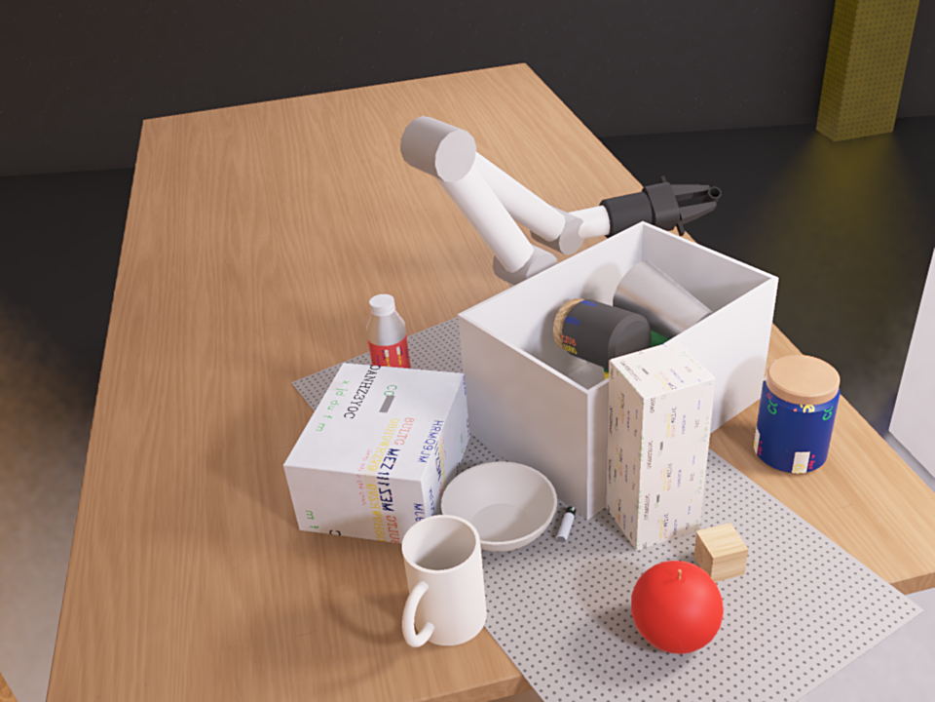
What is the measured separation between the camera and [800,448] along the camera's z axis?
0.98 m

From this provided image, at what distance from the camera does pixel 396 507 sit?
0.93 metres

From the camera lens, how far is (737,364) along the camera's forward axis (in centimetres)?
104.3

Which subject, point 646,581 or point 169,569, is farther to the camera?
point 169,569

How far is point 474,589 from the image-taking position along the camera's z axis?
83.0 cm

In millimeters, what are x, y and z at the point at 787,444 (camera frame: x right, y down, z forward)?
(344, 100, 982)

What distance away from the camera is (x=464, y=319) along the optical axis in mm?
1000

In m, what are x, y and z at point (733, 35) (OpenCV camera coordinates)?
(1.066, -1.260, 3.650)

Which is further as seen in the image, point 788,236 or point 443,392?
point 788,236

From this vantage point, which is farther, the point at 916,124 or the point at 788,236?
the point at 916,124

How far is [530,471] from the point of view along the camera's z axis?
0.99 metres

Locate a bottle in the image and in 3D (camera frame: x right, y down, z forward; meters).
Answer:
[387,334], at (-0.099, -0.020, 1.129)

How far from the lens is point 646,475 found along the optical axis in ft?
2.87

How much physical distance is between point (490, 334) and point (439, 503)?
18.9cm

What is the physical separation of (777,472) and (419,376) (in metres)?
0.41

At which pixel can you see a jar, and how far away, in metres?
[797, 413], 0.955 metres

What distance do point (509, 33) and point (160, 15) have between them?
1.39 m

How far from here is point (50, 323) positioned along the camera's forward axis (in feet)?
9.76

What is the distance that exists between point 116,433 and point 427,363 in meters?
0.41
